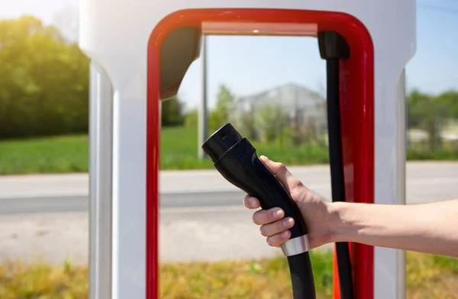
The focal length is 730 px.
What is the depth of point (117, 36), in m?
1.178
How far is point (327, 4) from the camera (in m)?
1.193
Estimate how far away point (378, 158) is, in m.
1.200
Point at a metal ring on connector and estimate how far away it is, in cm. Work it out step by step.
Location: (296, 245)
Opposite edges: (282, 250), (308, 241)
Span in the image = √((308 − 282)² + (250 − 241)²) = 28 px
Real span ≈ 4.4 cm
Distance from the camera = focal length × real span ÷ span in the image = 730 × 4.4 ÷ 28 = 114.7 cm
